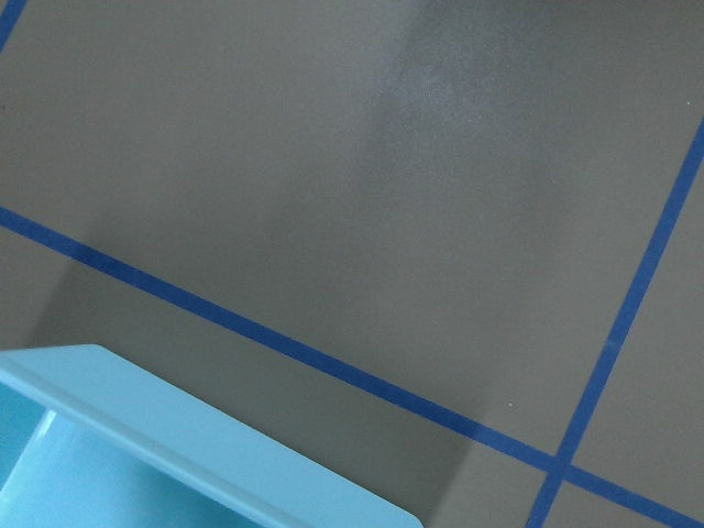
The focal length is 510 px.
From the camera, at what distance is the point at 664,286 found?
295mm

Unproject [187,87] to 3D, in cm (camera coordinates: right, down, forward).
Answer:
(-9.5, -10.1, 29.2)

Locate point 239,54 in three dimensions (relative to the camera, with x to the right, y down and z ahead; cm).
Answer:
(-6.5, -12.0, 29.3)

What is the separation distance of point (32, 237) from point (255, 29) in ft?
0.57

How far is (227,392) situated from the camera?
290 mm

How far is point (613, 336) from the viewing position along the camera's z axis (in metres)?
0.29

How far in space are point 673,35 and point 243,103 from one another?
0.26 m

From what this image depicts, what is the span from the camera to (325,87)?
0.29 metres

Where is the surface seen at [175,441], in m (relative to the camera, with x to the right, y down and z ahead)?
(-0.074, 0.075, 0.213)

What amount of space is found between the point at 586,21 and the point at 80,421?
33.1 cm

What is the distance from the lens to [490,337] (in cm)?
29.3

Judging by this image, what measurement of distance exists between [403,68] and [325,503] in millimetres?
236

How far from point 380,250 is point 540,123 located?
0.392 feet

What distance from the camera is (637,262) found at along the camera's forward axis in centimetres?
29.5

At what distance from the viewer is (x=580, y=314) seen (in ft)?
0.96

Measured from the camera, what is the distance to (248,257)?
0.29 metres

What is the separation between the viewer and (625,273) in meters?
0.29

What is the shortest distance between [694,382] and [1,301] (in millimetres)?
402
